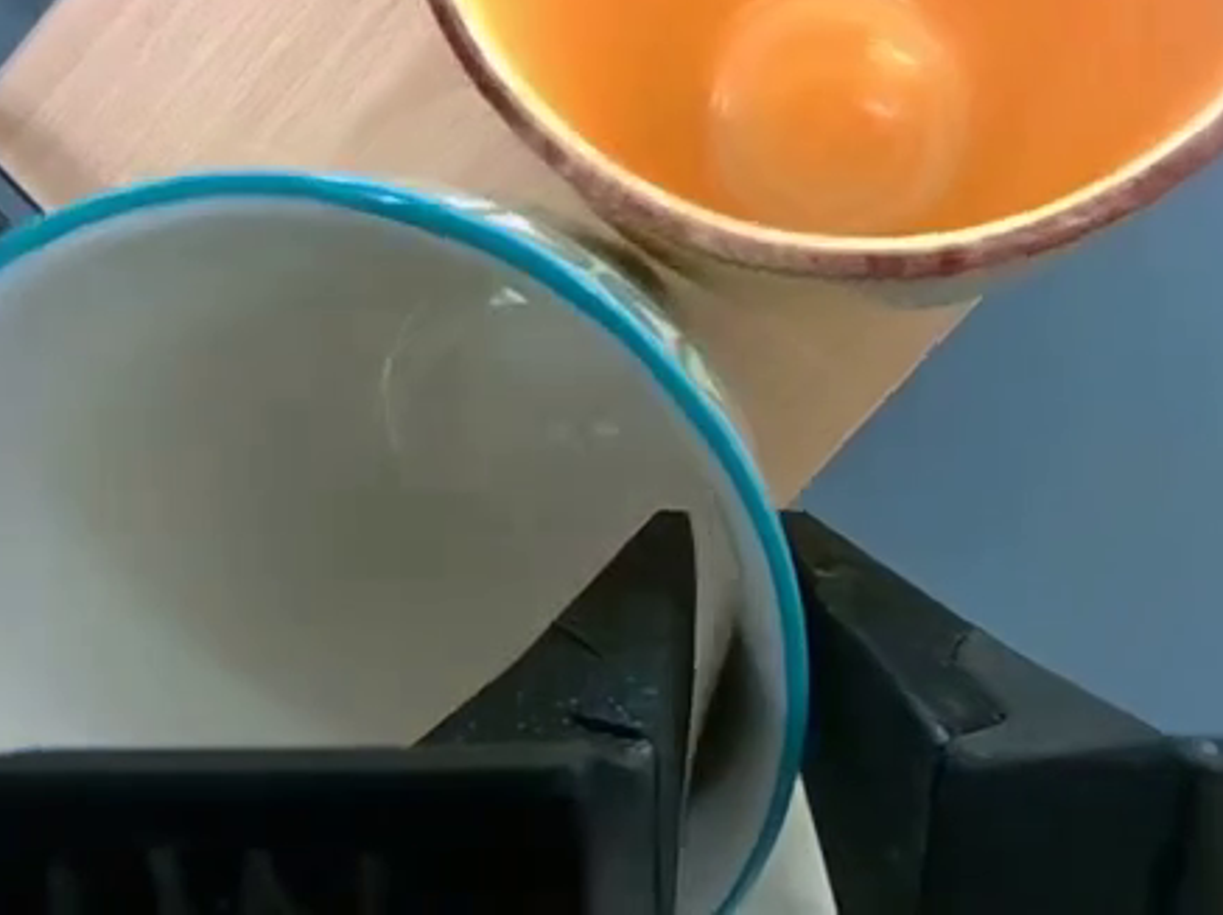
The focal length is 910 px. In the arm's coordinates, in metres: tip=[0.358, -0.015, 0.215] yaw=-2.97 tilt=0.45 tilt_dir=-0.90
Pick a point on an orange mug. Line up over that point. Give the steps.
Orange mug: pixel (891, 74)
Going straight down, the gripper lands at: (837, 486)
Gap right in the picture ≈ 0.017 m
Gap up in the picture ≈ 0.087 m
Picture right, in the arm's axes = (cos(yaw), sin(yaw)) = (cos(-2.97), sin(-2.97)) = (-0.985, -0.171)
Picture up, in the arm's axes = (-sin(yaw), cos(yaw)) = (0.171, -0.985)
Move = gap right · picture right + gap up · picture up = 0.017 · (-0.985, -0.171) + 0.087 · (0.171, -0.985) = (-0.002, -0.089) m
Target = tip + move = (0.358, -0.015) + (-0.002, -0.089) = (0.356, -0.104) m
Distance to move = √((-0.002)² + (-0.089)²) = 0.089 m
Lined up before the move (within 0.02 m)? 0.089 ≥ 0.02, so no
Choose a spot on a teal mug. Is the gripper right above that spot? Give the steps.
Teal mug: pixel (306, 507)
Going straight down, the gripper lands at: (837, 486)
Gap right in the picture ≈ -0.070 m
Gap up in the picture ≈ 0.004 m
Picture right, in the arm's axes = (cos(yaw), sin(yaw)) = (cos(-2.97), sin(-2.97)) = (-0.985, -0.171)
Picture up, in the arm's axes = (-sin(yaw), cos(yaw)) = (0.171, -0.985)
Move = gap right · picture right + gap up · picture up = -0.070 · (-0.985, -0.171) + 0.004 · (0.171, -0.985) = (0.070, 0.008) m
Target = tip + move = (0.358, -0.015) + (0.070, 0.008) = (0.428, -0.007) m
Distance to move = √(0.070² + 0.008²) = 0.070 m
Lined up (within 0.02 m)? 0.070 ≥ 0.02, so no
